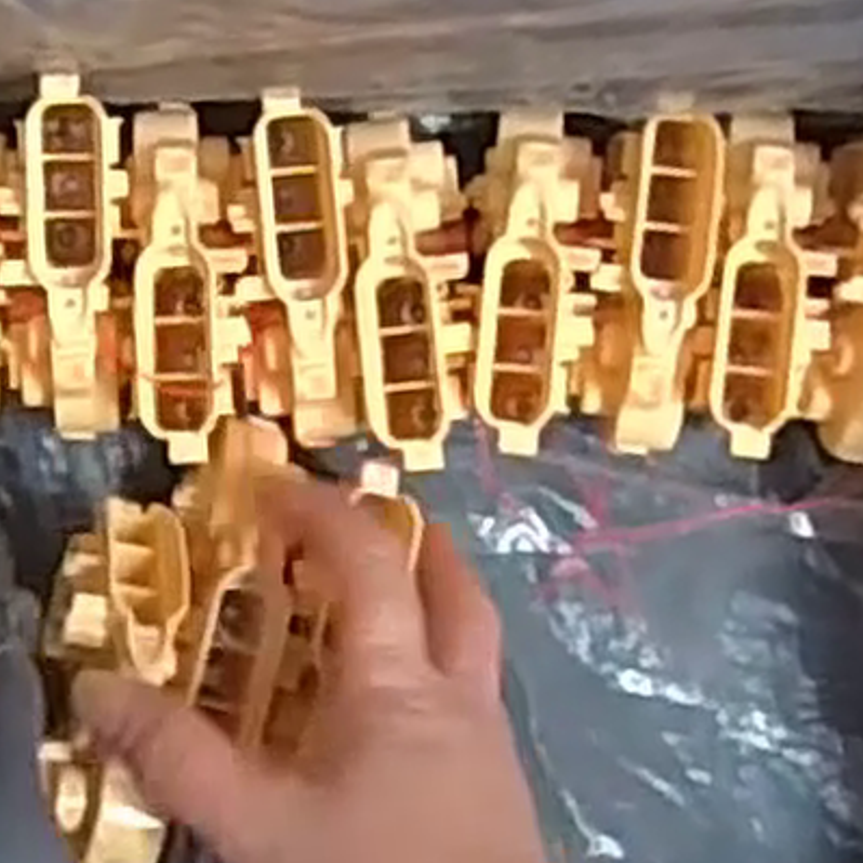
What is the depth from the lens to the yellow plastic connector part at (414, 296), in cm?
48.1
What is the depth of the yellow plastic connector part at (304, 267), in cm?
48.2
